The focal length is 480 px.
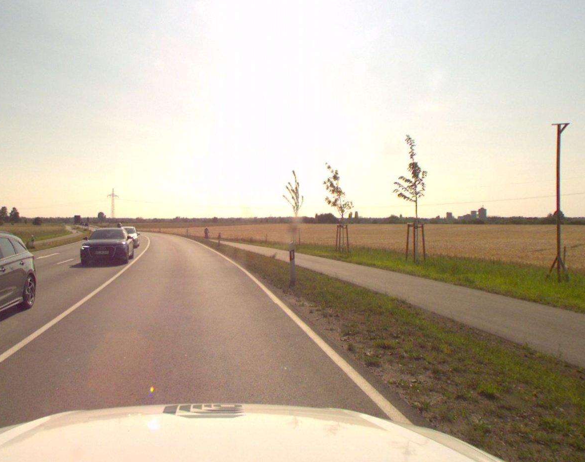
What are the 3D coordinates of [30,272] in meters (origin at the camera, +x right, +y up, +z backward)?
(-4.95, -0.77, -8.33)

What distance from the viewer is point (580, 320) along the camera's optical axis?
966cm

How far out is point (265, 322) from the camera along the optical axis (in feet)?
24.7

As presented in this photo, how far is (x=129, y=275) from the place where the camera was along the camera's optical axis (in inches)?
544

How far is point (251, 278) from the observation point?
13.3 metres

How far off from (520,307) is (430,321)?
3.54 m

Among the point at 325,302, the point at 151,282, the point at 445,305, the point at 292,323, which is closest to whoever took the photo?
the point at 292,323

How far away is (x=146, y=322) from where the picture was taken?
725cm

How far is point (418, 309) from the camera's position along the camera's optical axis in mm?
9652

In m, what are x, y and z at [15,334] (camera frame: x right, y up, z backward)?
(-3.91, -1.45, -6.21)

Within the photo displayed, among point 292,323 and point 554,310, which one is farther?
point 554,310

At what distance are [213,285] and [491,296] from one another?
648 cm

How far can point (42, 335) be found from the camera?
623 centimetres

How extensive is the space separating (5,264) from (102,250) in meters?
10.9

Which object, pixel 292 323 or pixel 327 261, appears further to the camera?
pixel 327 261

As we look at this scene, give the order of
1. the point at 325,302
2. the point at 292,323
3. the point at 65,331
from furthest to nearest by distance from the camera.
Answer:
the point at 325,302, the point at 292,323, the point at 65,331

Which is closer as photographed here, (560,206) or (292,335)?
(292,335)

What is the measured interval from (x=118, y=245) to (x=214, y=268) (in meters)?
4.70

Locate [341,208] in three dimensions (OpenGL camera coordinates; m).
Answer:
(2.79, 1.48, -33.13)

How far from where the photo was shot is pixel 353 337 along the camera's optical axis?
6.69 m

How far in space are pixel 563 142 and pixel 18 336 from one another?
49.2 ft

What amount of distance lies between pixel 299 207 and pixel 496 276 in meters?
26.3

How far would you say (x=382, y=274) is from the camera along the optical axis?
1711 cm
